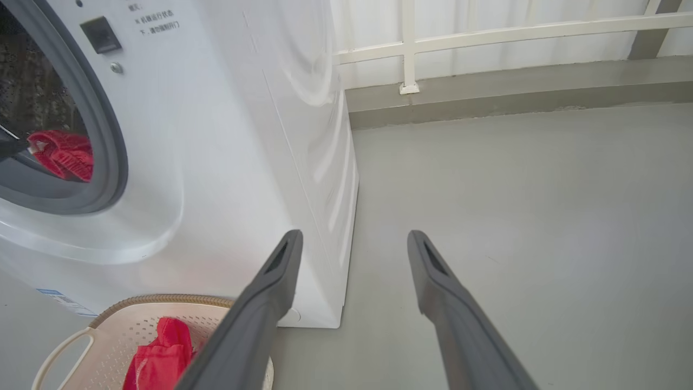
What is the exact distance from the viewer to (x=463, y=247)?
1.811ft

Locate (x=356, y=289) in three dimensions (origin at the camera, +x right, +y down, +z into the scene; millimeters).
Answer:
(24, 188, 520)

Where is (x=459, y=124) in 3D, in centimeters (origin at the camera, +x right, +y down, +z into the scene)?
(40.2, -23.9, 92.0)

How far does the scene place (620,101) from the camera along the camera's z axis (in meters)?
0.88

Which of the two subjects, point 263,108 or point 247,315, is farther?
point 263,108

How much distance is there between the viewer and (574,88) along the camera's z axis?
34.22 inches

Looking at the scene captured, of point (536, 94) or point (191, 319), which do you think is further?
point (536, 94)

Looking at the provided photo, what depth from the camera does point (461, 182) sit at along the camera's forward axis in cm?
70.8

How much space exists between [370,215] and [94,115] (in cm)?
54.0

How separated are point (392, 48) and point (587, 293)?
0.88m

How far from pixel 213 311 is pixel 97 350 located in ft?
0.63

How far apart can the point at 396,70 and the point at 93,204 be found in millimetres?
1008

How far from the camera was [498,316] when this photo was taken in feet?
1.44

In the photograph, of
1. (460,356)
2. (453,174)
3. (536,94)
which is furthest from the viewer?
(536,94)

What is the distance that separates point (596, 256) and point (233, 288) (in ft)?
2.10

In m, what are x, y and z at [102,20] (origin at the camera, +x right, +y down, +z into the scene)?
(-0.171, -0.123, 0.180)

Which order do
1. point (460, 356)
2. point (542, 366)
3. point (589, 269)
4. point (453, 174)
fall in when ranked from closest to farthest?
point (460, 356) → point (542, 366) → point (589, 269) → point (453, 174)

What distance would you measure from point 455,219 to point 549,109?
65.3 cm

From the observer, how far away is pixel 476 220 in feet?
1.97

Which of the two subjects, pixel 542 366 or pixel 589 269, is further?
pixel 589 269

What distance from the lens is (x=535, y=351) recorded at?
0.39 meters

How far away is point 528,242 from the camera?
53.4 cm

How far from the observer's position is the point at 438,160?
79.1 centimetres
